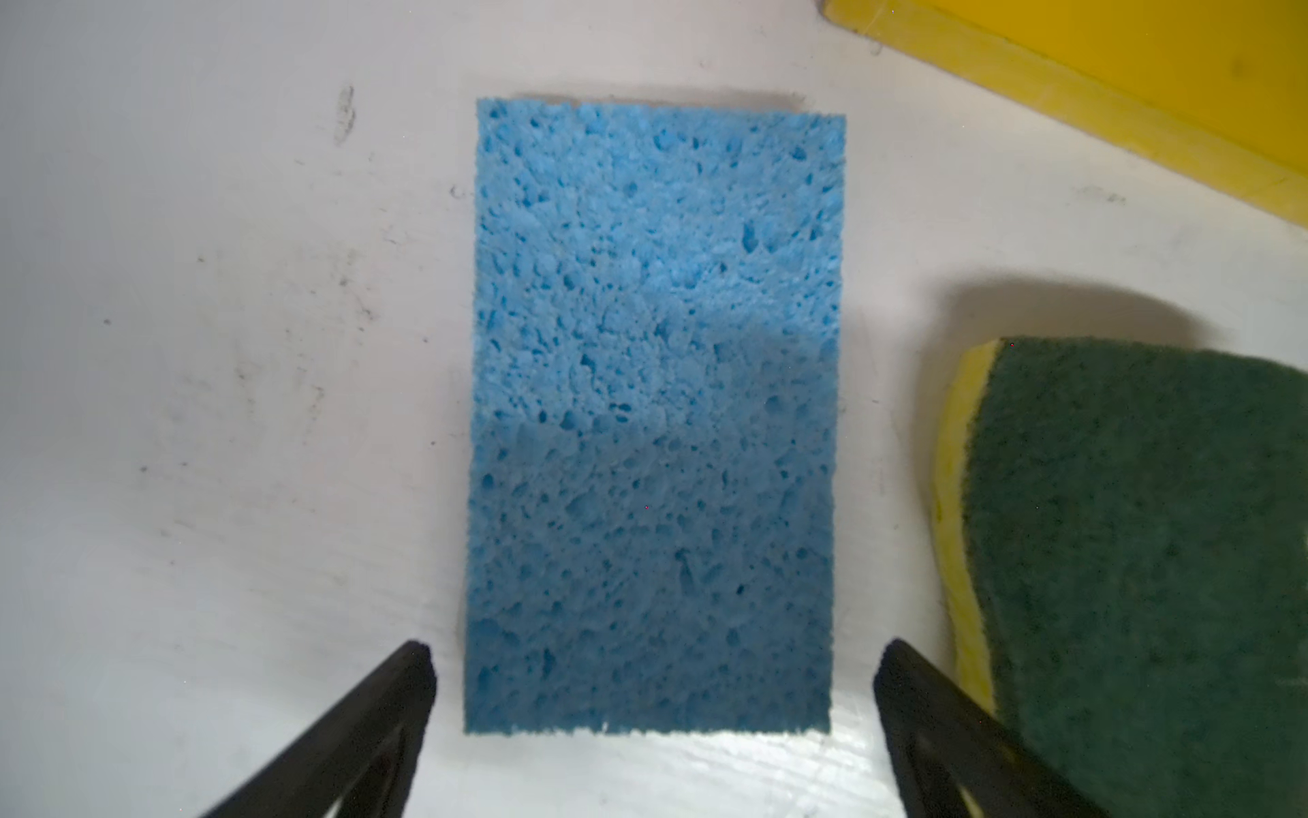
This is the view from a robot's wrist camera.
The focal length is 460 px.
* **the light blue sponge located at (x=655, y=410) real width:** 7.3 centimeters
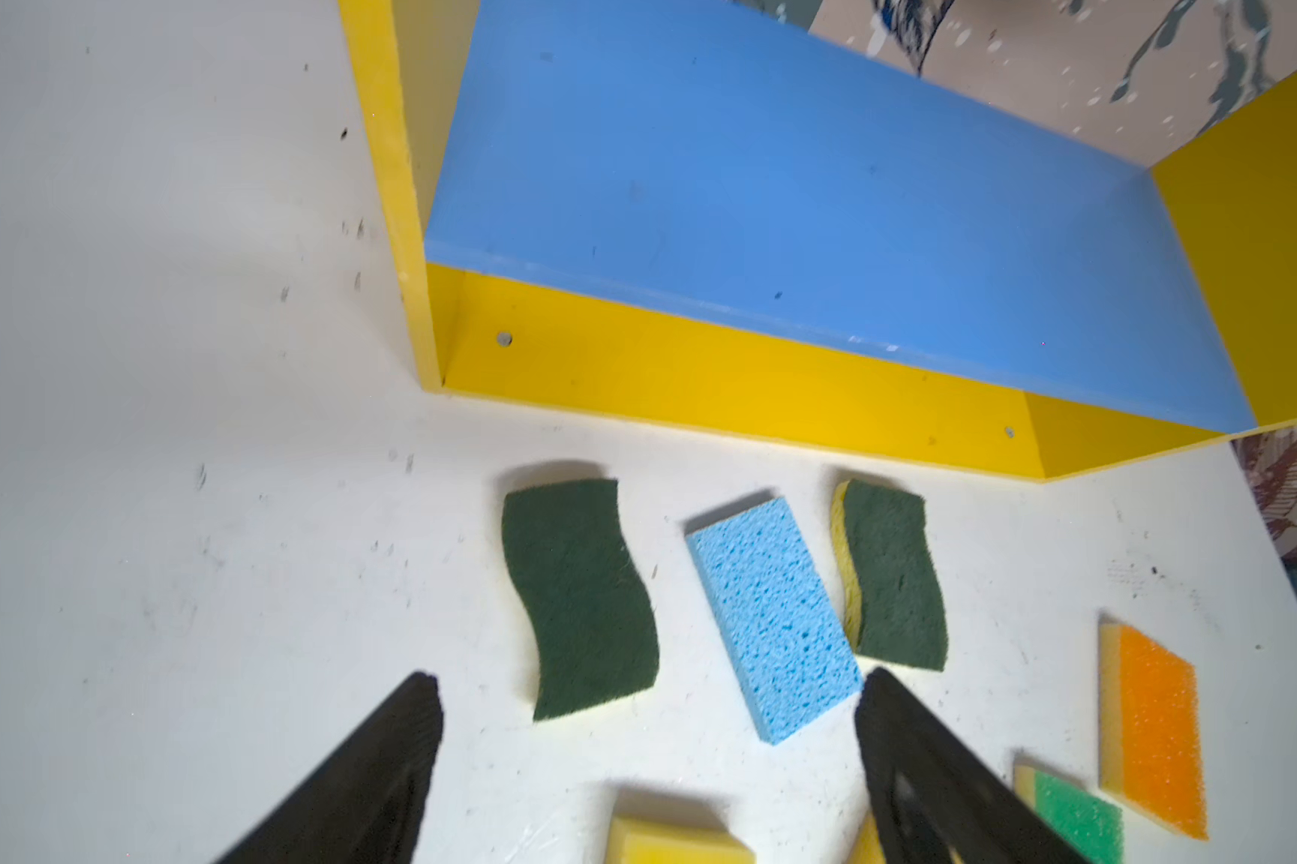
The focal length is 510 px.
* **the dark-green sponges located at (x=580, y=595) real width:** 6.7 centimeters
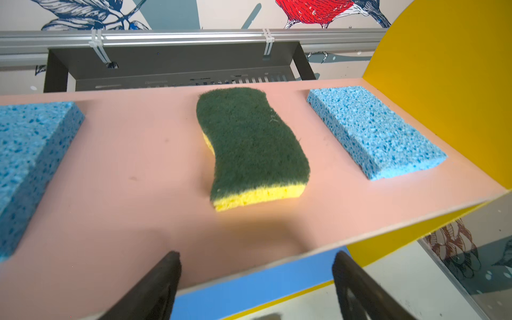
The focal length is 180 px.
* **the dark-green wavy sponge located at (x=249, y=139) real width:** 6.5 centimeters
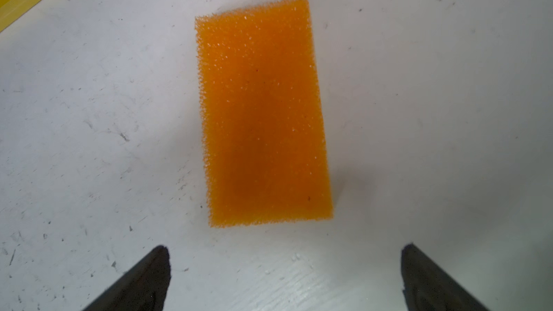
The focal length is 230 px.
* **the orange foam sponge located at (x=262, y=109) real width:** 6.8 centimeters
